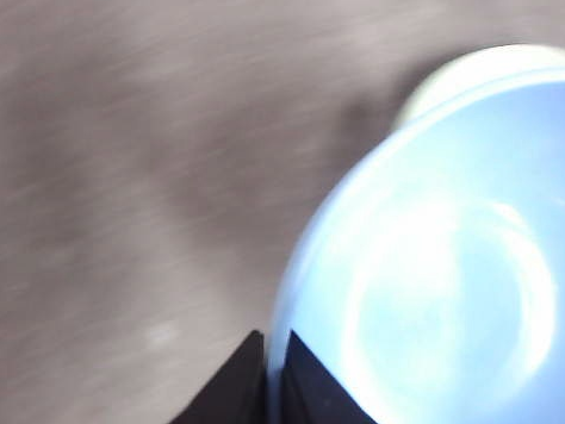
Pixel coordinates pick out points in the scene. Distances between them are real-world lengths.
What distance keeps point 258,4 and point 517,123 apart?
22.0cm

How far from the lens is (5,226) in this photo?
0.26m

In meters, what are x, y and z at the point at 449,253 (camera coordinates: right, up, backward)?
(0.052, -0.013, -0.168)

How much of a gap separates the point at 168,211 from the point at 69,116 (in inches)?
2.76

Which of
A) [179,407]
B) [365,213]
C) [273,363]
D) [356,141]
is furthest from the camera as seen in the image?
[356,141]

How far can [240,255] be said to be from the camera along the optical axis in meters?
0.28

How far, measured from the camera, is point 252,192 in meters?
0.29

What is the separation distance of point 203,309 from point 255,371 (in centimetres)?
17.3

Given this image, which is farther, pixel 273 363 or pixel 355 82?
pixel 355 82

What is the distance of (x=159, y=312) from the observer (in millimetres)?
264

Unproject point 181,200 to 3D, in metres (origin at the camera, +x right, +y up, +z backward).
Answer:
(-0.052, 0.006, -0.280)

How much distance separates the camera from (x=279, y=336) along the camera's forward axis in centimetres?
10.5

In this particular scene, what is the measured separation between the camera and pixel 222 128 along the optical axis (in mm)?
297

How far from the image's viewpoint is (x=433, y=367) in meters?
0.17

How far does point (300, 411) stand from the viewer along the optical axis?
0.09 m

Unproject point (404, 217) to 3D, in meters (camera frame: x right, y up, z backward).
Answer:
(0.037, -0.002, -0.163)

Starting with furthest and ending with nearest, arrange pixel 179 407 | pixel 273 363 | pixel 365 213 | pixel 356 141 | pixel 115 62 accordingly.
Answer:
1. pixel 356 141
2. pixel 115 62
3. pixel 179 407
4. pixel 365 213
5. pixel 273 363

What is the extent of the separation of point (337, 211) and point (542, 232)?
90 millimetres

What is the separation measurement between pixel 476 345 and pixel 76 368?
7.01 inches

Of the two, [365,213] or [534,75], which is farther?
[365,213]

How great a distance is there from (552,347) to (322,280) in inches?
2.96

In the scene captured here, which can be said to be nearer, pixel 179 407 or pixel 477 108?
pixel 477 108

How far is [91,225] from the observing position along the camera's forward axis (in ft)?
0.87
